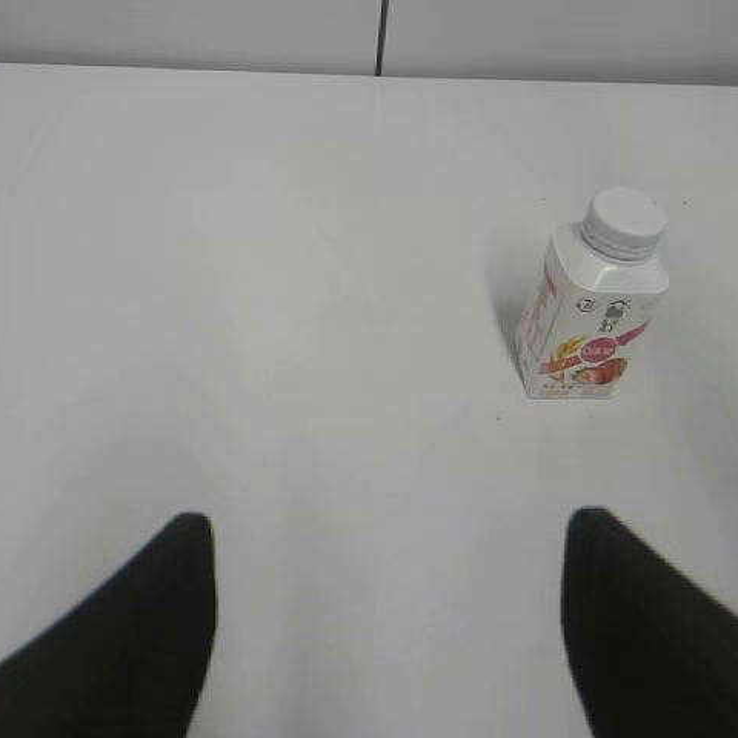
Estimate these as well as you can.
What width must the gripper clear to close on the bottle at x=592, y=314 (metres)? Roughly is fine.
Probably around 0.06 metres.
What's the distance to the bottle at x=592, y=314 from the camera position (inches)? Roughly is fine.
Close to 15 inches.
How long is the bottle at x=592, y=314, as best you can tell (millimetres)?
close to 117 millimetres
